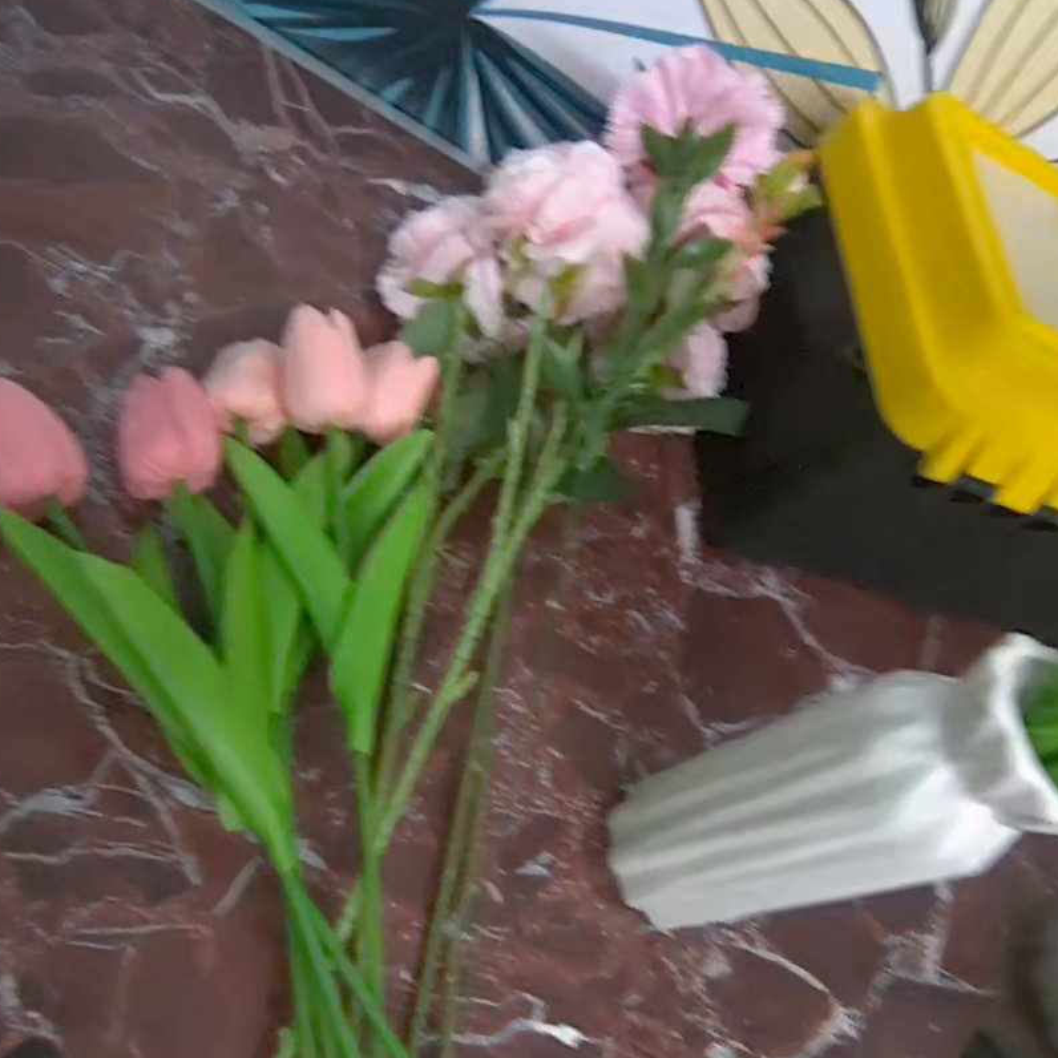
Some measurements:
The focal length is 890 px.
Now determine: the stray tulip at (170, 422) or the white vase at (888, 787), which is farther from the camera? -> stray tulip
15 mm of clearance, enough for the stray tulip at (170, 422)? Answer yes or no. -> no
